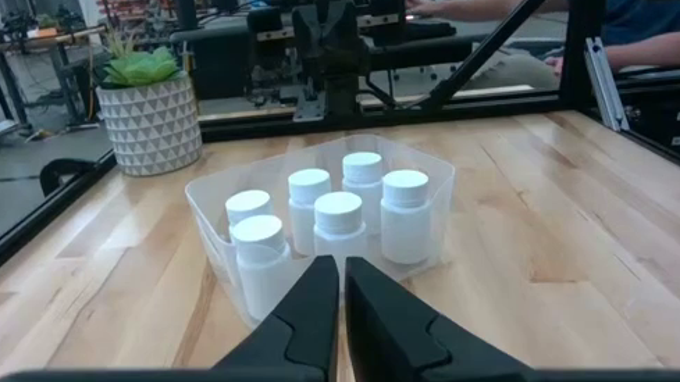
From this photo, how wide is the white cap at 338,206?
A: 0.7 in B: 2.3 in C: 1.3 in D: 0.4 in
C
